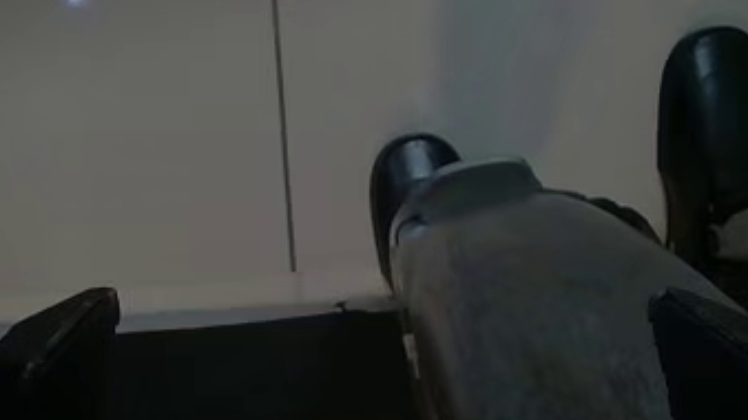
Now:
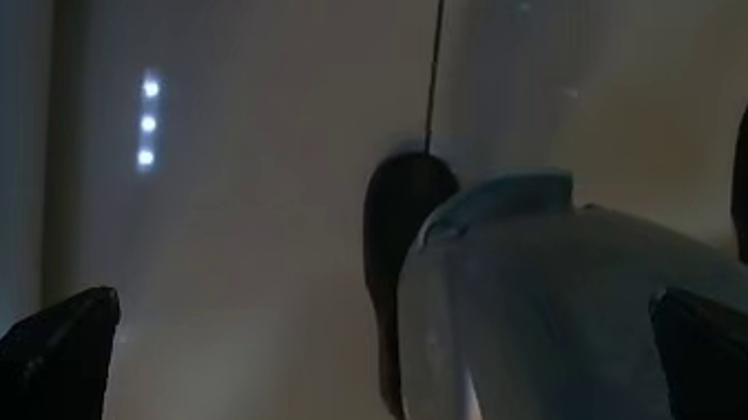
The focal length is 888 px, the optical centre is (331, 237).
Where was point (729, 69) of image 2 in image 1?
out of view
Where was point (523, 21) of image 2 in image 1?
out of view
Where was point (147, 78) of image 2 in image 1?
out of view
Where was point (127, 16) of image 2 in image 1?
out of view
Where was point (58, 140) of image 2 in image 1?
out of view
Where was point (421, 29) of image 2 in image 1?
out of view
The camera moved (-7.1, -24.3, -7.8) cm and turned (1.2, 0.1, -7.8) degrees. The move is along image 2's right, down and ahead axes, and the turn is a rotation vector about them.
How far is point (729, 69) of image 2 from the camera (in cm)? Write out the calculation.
Same point in image 1: out of view, so can't triangulate
Estimated depth ≈ 58.8 cm
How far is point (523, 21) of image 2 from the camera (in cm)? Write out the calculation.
Same point in image 1: out of view, so can't triangulate
Estimated depth ≈ 58.6 cm
